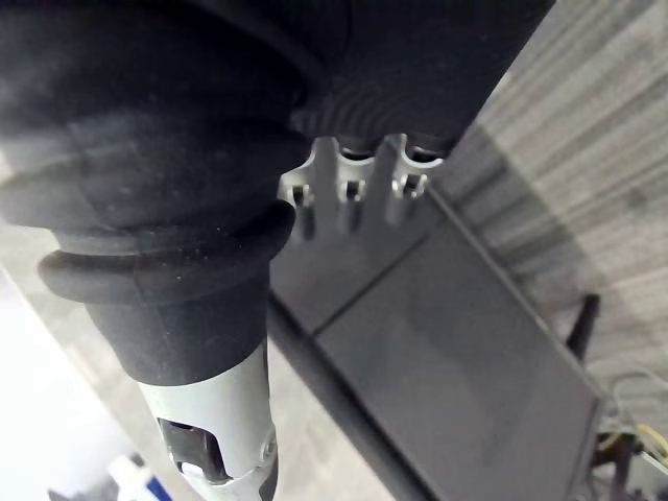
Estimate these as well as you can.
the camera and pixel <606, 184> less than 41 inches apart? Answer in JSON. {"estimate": true}
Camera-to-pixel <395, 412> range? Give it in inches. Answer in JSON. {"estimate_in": 13.6}
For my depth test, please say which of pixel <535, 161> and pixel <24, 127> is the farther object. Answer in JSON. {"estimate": "pixel <535, 161>"}
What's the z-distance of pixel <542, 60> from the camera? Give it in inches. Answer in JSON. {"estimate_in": 19.7}
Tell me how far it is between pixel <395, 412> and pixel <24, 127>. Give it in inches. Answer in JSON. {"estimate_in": 14.7}
